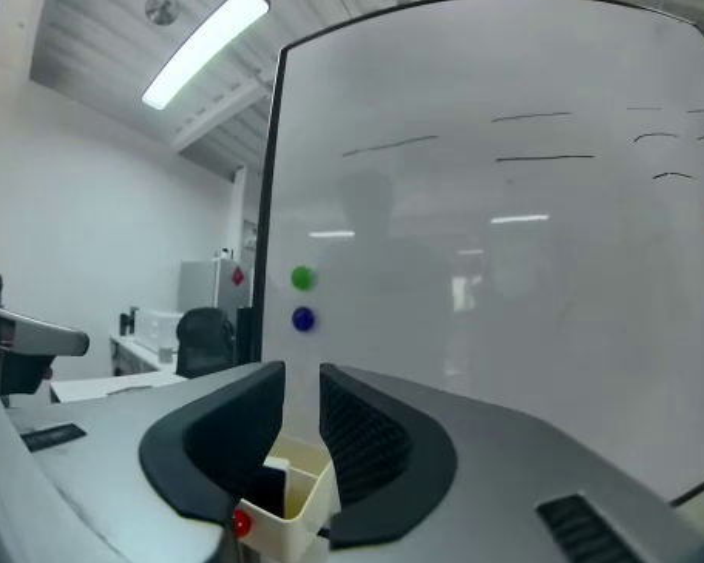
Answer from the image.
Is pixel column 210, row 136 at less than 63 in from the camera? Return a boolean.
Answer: False
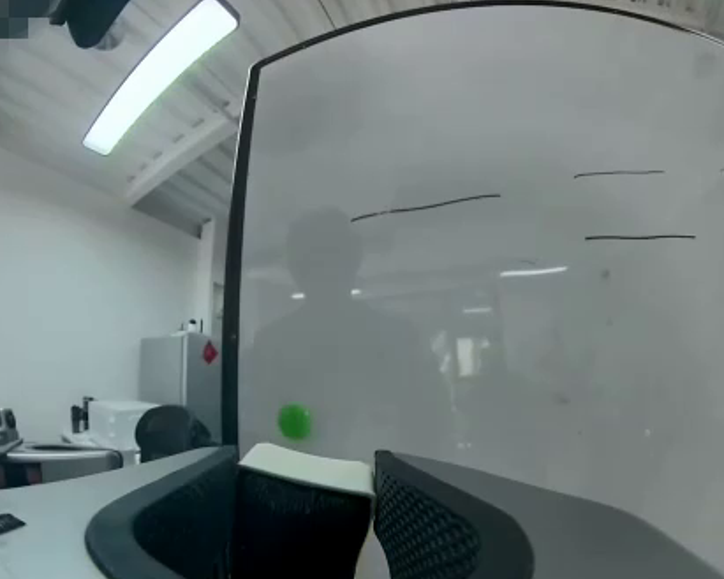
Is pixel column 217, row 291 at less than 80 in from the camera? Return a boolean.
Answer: False
